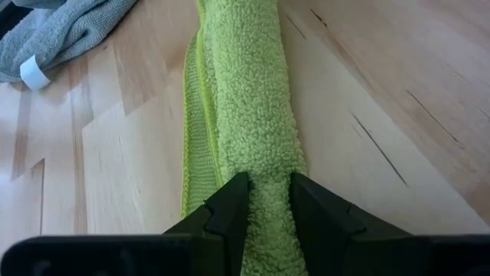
Gripper aimed at the green towel near x=240, y=139, within 42 mm?
Options: No | Yes
Yes
Need to align with the white tag near x=36, y=80: what's my horizontal and vertical correction?
Options: 175 mm to the left; 34 mm up | 175 mm to the left; 34 mm down | 175 mm to the right; 34 mm up | 175 mm to the right; 34 mm down
175 mm to the left; 34 mm up
Give the straight-line distance between the grey towel near x=57, y=33 and the tool tip.
Options: 191 mm | 404 mm
191 mm
The white tag near x=36, y=80: still ahead of the fingertips after they advance 200 mm in the direction they face?
Options: No | Yes
No
